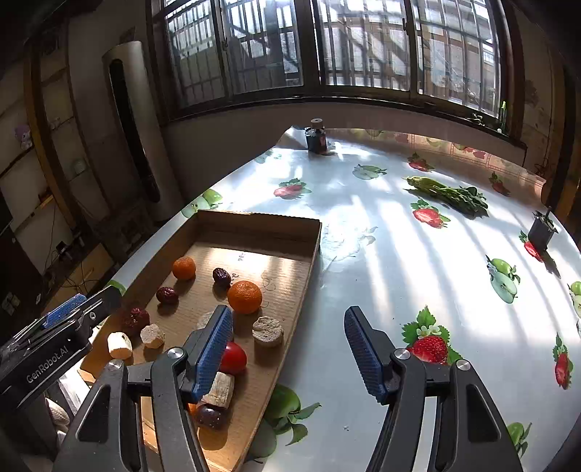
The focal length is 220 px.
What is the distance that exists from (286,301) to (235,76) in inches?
67.31

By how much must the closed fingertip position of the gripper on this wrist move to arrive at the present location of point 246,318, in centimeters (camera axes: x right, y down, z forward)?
(-4.3, 3.3, 9.1)

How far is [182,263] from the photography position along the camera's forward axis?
0.842ft

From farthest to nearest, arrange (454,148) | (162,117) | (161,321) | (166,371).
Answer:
(162,117), (454,148), (161,321), (166,371)

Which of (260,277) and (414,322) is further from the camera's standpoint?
(260,277)

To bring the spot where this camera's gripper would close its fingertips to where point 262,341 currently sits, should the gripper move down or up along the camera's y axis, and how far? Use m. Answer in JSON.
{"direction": "down", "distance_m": 0.042}

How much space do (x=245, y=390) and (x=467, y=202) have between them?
0.457 meters

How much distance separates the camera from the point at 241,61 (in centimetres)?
113.1

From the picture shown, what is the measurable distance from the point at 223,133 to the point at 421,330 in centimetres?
161.3

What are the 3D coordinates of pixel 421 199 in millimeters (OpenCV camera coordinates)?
(255, -97, 361)

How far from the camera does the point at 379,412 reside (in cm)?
13.8

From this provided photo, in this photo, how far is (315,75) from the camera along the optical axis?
1039 millimetres

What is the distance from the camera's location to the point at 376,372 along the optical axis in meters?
0.070

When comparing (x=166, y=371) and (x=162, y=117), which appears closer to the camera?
(x=166, y=371)

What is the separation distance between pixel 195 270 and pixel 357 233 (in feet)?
0.740

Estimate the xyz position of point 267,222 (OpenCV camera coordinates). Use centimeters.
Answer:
(-2.7, -3.8, 30.0)

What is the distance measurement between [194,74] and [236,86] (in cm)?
49.6

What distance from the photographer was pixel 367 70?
2.977 ft

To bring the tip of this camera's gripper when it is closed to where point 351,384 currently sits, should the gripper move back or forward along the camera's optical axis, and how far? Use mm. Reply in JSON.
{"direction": "forward", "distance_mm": 33}

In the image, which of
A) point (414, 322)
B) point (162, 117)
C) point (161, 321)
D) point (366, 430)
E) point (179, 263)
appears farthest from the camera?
point (162, 117)

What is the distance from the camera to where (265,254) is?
289 mm

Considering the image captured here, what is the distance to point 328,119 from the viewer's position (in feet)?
3.541

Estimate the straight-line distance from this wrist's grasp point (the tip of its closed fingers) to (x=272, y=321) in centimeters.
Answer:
7.3

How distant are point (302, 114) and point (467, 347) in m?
1.308

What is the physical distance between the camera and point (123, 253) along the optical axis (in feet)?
3.796

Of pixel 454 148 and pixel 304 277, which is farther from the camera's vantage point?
pixel 454 148

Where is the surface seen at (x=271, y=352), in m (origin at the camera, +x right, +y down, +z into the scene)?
(-0.014, 0.094, 0.192)
